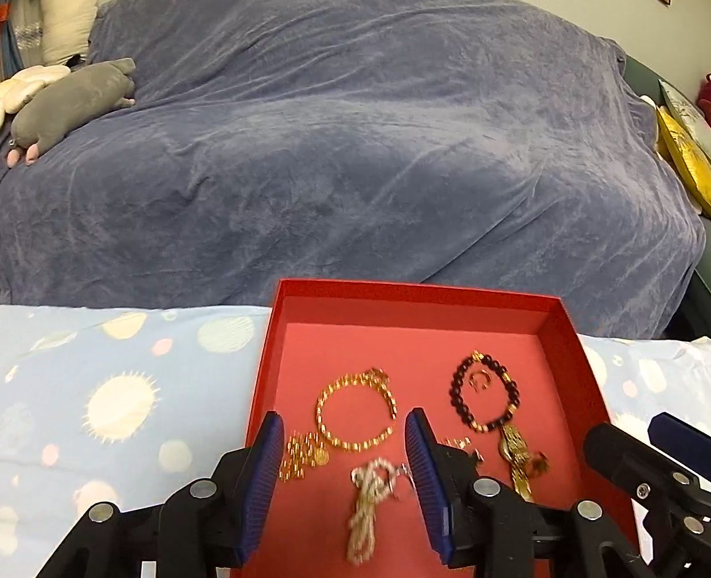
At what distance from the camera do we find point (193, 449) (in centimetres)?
20.8

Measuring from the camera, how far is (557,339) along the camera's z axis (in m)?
0.275

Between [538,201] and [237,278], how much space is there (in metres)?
0.671

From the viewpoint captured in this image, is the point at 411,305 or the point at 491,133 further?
the point at 491,133

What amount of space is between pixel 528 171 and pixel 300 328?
65.0cm

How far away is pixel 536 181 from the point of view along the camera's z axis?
679mm

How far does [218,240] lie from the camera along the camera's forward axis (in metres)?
0.701

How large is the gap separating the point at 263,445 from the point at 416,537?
152mm

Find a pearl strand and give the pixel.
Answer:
(366,507)

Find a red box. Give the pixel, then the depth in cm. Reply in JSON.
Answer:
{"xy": [418, 289], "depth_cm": 27.6}

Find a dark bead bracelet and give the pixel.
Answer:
[484,398]

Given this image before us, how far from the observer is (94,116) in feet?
2.441

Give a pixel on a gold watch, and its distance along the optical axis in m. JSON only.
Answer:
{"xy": [515, 455], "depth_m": 0.216}

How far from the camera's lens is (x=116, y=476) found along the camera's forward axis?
181mm

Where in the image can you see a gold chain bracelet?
[356,410]

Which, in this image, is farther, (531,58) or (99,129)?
(531,58)

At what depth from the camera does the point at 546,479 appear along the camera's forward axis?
8.18 inches

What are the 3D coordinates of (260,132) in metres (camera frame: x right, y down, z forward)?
(-0.187, -0.321, 0.655)

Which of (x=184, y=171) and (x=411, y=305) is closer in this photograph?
(x=411, y=305)

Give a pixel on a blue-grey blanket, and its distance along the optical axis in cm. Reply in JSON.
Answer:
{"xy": [345, 148], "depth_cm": 64.7}

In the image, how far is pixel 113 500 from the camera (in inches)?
6.58

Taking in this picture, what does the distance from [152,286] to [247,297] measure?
24.9 cm

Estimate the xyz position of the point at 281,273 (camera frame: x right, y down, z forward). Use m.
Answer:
(-0.155, -0.033, 0.734)
